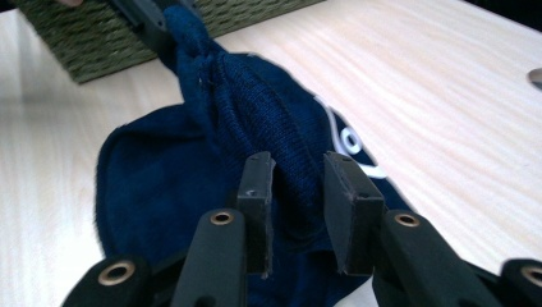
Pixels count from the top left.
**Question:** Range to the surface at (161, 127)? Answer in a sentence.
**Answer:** From where the picture was taken, the surface at (161, 127) is about 25.2cm away.

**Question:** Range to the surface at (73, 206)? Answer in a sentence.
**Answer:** From where the picture was taken, the surface at (73, 206) is about 22.2cm away.

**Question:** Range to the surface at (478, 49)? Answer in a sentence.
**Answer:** From where the picture was taken, the surface at (478, 49) is about 32.9cm away.

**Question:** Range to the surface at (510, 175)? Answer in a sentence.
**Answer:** From where the picture was taken, the surface at (510, 175) is about 22.6cm away.

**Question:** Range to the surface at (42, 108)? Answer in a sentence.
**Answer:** From where the picture was taken, the surface at (42, 108) is about 29.4cm away.

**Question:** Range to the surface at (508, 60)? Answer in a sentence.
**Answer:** From where the picture was taken, the surface at (508, 60) is about 31.5cm away.

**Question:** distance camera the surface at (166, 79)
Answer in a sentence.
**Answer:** The camera's distance to the surface at (166, 79) comes out to 31.1cm.

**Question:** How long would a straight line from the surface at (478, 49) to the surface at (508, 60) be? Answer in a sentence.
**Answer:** Going straight from the surface at (478, 49) to the surface at (508, 60) covers 3.3cm.

